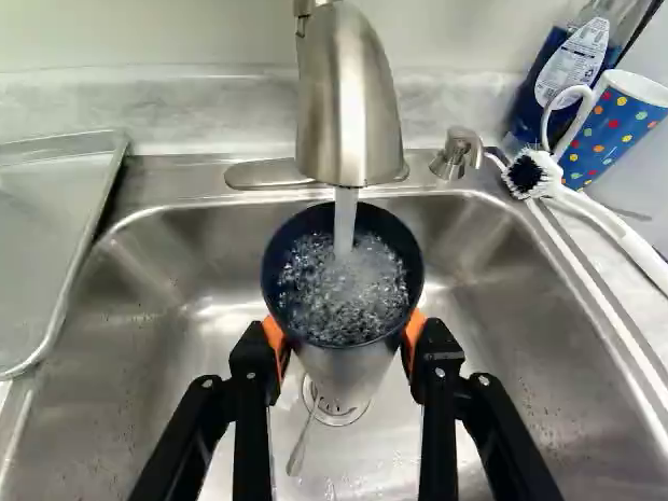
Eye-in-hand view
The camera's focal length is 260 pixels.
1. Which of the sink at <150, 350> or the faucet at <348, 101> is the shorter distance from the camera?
The faucet, I think.
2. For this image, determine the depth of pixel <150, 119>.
Looks like 36.3 centimetres.
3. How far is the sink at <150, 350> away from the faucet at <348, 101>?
40.6 centimetres
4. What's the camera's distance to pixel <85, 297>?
I'd estimate 26.2 centimetres.
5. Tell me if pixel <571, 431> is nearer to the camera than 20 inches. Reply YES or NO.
YES
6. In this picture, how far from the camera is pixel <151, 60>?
That's 33.6 centimetres.
